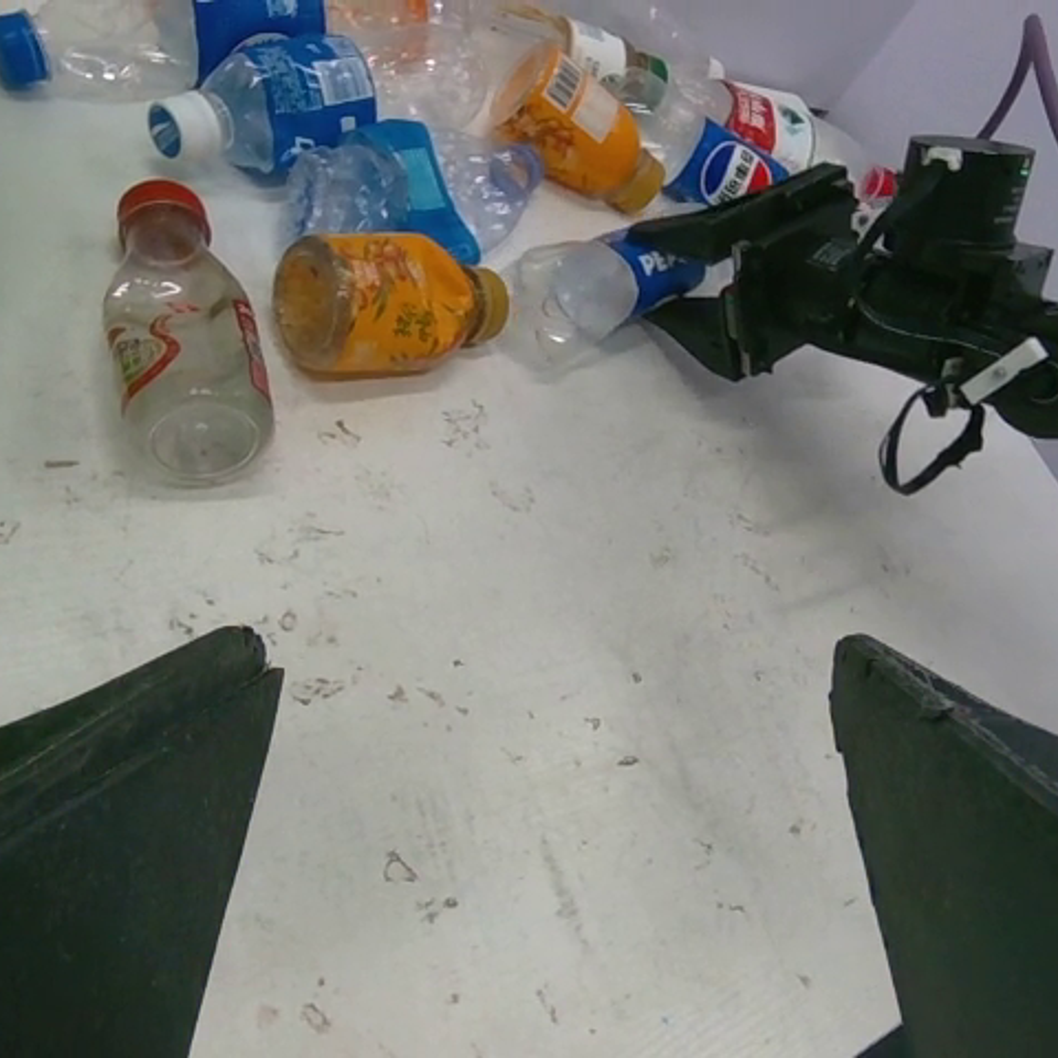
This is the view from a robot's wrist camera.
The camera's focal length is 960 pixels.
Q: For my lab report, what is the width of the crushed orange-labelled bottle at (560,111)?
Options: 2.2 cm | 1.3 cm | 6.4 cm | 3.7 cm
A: 6.4 cm
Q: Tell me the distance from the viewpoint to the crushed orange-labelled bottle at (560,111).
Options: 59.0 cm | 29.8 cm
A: 59.0 cm
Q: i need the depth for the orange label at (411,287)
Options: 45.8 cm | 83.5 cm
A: 45.8 cm
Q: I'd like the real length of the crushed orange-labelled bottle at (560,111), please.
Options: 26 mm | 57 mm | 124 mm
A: 124 mm
